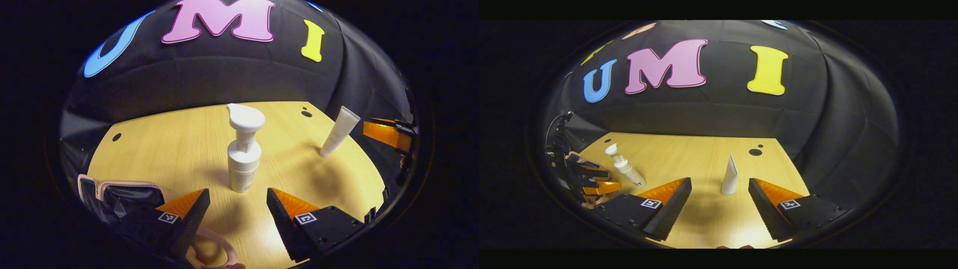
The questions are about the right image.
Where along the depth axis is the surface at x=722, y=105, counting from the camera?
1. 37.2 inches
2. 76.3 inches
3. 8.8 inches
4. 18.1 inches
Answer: 4.
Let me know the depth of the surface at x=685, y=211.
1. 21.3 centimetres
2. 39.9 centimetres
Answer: 1.
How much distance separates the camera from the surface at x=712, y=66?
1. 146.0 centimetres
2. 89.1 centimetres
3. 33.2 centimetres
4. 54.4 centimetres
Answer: 3.
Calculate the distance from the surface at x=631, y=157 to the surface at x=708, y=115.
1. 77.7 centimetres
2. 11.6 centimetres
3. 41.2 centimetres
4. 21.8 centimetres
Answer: 3.
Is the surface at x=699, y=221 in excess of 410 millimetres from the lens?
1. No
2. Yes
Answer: 1.
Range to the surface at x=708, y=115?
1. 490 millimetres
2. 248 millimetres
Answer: 1.
